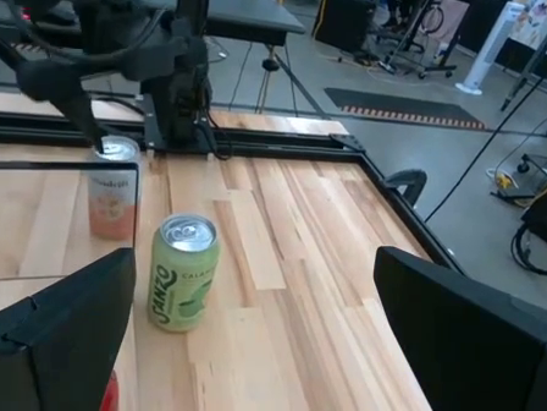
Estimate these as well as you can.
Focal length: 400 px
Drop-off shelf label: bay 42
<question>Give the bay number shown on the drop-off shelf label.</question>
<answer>Bay 42</answer>
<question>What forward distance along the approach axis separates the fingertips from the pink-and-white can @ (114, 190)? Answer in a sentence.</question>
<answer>The axial distance from the jaws to the pink-and-white can @ (114, 190) is 13.1 inches.</answer>
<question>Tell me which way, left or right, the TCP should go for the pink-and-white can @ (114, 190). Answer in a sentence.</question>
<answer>With the gripper as reference, the pink-and-white can @ (114, 190) sits to the left.</answer>
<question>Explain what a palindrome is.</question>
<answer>A palindrome is a word or phrase that reads the same forwards and backwards.</answer>
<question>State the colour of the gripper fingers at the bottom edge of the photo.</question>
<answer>The gripper fingers are black.</answer>
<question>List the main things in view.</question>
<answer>Drink cans, wooden tabletop, black gripper fingers, robot arm, floor mat, cables</answer>
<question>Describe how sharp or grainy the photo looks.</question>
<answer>Slightly soft and grainy</answer>
